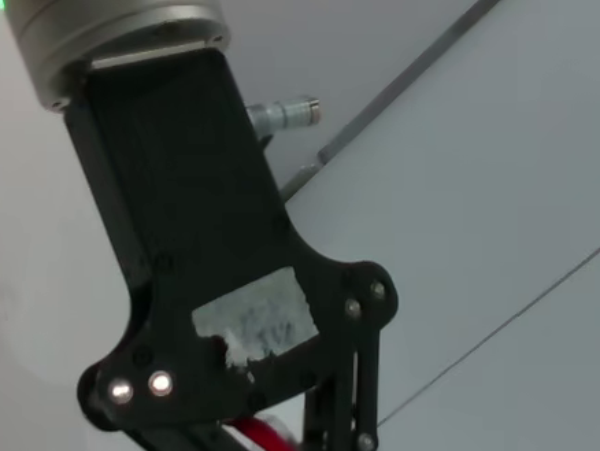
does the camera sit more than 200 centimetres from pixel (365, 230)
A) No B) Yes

A

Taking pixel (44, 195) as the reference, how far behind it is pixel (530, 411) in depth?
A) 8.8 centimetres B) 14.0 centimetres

B

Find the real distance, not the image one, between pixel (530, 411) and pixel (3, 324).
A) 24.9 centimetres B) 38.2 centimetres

B

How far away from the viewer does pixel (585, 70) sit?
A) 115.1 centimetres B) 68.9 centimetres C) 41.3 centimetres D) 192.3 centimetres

B

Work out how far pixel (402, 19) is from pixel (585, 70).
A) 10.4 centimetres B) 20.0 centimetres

B

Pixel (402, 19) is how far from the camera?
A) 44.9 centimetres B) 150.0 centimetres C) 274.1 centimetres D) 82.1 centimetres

D

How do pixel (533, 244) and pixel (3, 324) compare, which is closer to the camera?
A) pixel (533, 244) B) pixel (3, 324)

B

